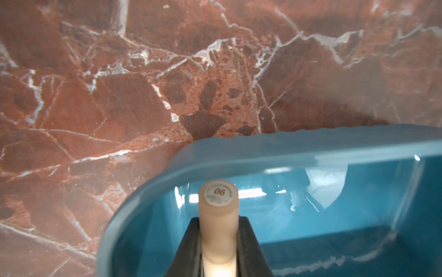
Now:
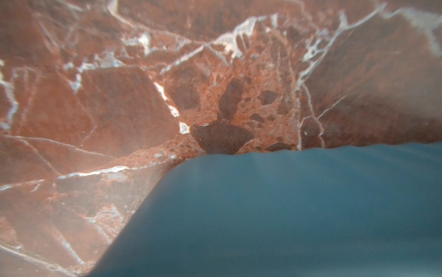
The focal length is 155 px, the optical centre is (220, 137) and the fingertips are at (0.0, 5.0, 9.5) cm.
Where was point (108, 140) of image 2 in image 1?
[115, 129]
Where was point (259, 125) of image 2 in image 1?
[229, 113]
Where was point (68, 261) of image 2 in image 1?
[76, 239]
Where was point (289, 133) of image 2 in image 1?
[251, 119]
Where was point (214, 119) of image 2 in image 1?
[196, 110]
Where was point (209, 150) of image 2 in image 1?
[193, 134]
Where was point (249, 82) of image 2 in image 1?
[220, 83]
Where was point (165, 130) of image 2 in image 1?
[160, 120]
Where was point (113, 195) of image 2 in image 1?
[119, 175]
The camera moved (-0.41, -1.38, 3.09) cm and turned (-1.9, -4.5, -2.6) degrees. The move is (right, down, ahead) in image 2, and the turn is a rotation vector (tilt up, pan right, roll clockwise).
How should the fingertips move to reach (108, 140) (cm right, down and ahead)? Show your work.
Match in image 1: (115, 129)
Lens distortion: small
With the camera's turn undone = (115, 129) rotated by (1.9, 4.5, 2.6) degrees = (132, 120)
Shift in x = 132 - 108 = 24 px
Pixels from centre = 132 - 220 = -88 px
Depth = (focal length * move right - pixels from centre * move ahead) / shift = (155 * (-0.41) - (-88) * 3.09) / 24 = (-63.55 - (-271.92)) / 24 = 208.37 / 24 = 8.7 cm
Right of the camera = (x - centre x) * depth / focal length = (108 - 220) * 8.7 / 155 = -6.3 cm
Down from the camera = (y - centre y) * depth / focal length = (140 - 137) * 8.7 / 155 = 0.2 cm
From the fingertips = (right, down, depth) - fingertips = (-6.3, 0.2, 8.7) - (0.0, 5.0, 9.5) = (-6.3, -4.8, -0.8) cm
Between the fingers? no
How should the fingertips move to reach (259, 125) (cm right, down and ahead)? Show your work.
Match in image 1: (229, 113)
Lens distortion: small, but non-square pixels can throw off triangulation
Depth by eye ≈ 8.2 cm
Right of the camera = (x - centre x) * depth / focal length = (259 - 220) * 8.2 / 155 = 2.1 cm
Down from the camera = (y - centre y) * depth / focal length = (125 - 137) * 8.2 / 155 = -0.6 cm
From the fingertips = (right, down, depth) - fingertips = (2.1, -0.6, 8.2) - (0.0, 5.0, 9.5) = (2.1, -5.6, -1.3) cm
Between the fingers? no
